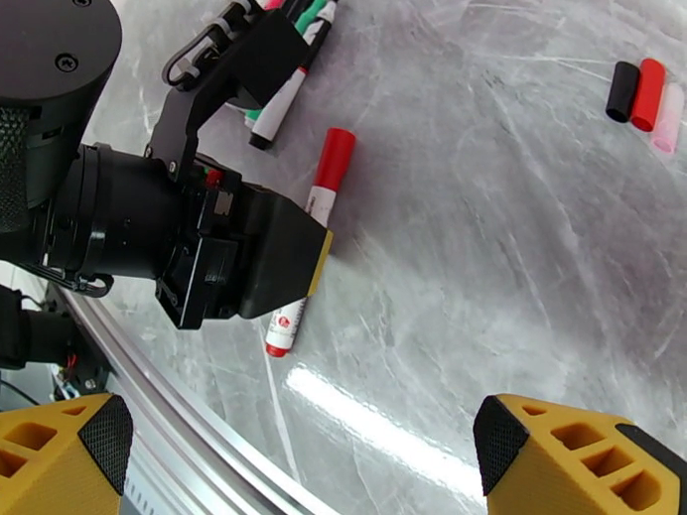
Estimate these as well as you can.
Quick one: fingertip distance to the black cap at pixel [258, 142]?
9.0 inches
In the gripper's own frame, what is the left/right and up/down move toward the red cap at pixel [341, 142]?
Right: 0.9 inches, up: 0.3 inches
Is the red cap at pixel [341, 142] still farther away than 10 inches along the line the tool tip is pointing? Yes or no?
No
